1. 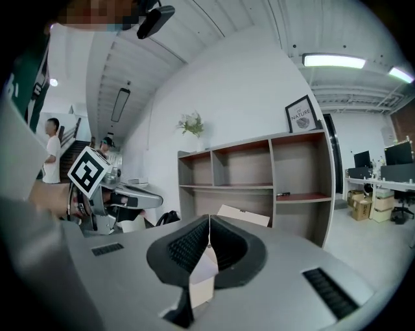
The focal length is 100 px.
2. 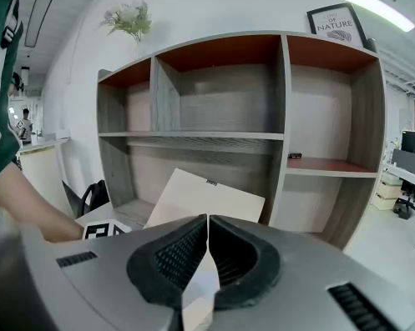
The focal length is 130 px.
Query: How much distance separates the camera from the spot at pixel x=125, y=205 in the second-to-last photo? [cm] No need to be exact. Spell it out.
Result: fourteen centimetres
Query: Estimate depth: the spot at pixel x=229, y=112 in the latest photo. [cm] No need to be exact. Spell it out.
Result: thirty-five centimetres
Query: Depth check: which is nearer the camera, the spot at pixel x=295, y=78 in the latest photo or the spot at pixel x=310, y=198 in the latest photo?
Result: the spot at pixel x=295, y=78 in the latest photo
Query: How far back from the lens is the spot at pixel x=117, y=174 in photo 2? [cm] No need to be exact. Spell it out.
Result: fifty-one centimetres
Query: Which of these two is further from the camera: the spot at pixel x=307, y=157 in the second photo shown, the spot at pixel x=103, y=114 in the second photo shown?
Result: the spot at pixel x=103, y=114 in the second photo shown
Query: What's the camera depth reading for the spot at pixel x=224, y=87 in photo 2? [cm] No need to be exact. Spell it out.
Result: thirty-three centimetres
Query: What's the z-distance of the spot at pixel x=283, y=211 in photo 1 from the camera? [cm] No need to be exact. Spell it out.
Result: forty-four centimetres
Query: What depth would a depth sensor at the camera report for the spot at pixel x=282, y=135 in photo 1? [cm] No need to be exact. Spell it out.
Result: thirty-six centimetres
